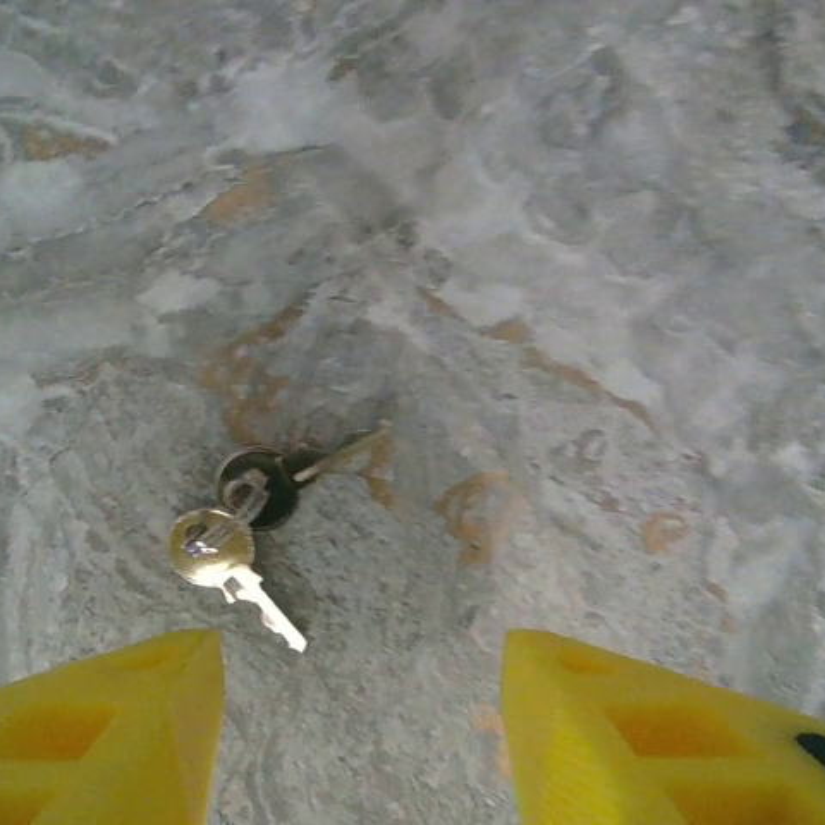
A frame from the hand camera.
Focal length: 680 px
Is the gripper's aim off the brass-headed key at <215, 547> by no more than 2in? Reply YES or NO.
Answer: YES
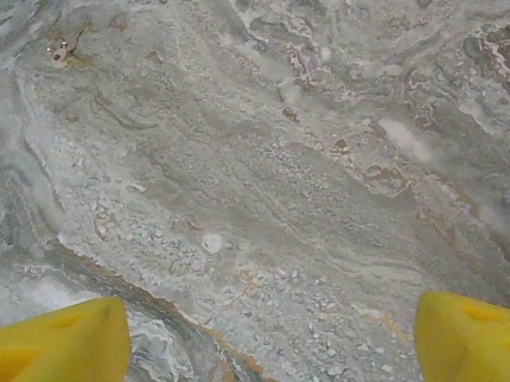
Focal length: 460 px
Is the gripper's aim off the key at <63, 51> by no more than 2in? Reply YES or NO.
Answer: NO
